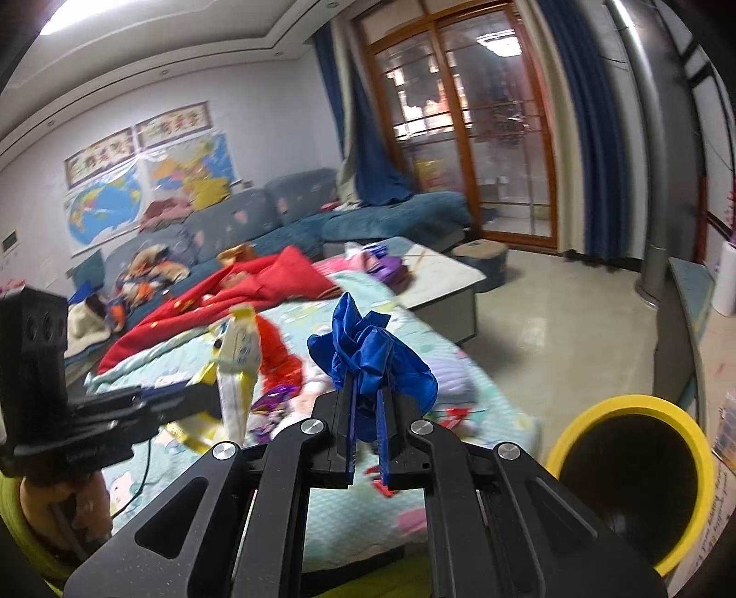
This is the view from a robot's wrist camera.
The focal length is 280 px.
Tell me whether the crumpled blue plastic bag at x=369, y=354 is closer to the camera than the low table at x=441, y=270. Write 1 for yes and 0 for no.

1

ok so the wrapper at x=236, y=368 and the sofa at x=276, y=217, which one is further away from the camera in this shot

The sofa.

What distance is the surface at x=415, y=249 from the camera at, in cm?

123.9 cm.

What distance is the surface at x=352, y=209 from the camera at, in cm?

242.6 cm.

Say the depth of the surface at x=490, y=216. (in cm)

230.2 cm.

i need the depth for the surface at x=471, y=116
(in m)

1.909 m.

